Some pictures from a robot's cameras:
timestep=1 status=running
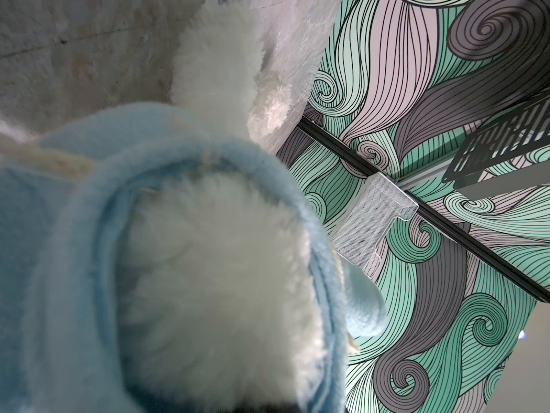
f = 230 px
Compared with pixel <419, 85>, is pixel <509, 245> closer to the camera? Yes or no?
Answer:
No
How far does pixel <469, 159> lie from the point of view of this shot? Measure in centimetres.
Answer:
46.5 centimeters
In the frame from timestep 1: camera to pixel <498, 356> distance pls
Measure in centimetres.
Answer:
79.4 centimeters
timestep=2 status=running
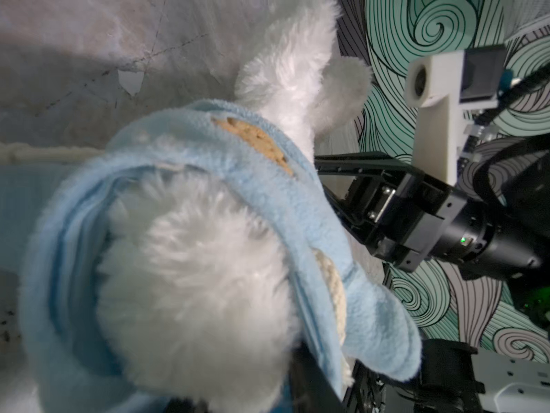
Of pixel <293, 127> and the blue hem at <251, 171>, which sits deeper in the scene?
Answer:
Pixel <293, 127>
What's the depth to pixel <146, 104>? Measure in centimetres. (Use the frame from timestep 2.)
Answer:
15.3 centimeters
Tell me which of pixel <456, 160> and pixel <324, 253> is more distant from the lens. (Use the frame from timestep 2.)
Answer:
Pixel <456, 160>
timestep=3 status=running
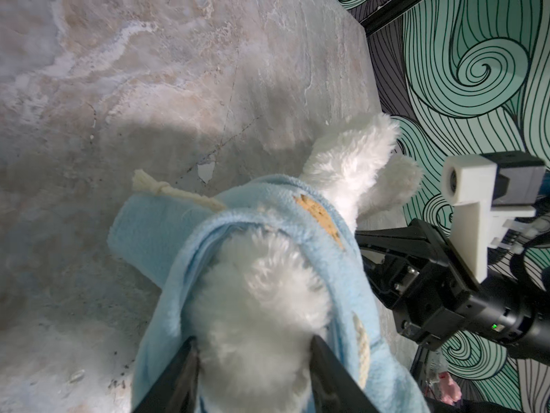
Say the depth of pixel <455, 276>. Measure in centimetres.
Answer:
19.1 centimeters
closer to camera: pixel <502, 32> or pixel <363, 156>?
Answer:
Pixel <363, 156>
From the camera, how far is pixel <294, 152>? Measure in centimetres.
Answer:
29.2 centimeters
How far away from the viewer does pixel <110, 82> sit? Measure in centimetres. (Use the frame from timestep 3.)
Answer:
14.5 centimeters
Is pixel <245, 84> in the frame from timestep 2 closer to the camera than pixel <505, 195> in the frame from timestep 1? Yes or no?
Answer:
Yes
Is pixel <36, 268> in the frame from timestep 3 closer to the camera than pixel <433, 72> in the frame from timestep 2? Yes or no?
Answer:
Yes
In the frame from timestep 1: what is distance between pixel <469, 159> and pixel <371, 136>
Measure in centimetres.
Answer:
30.0 centimeters
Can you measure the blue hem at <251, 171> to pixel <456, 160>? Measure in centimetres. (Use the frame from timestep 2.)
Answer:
19.3 centimeters
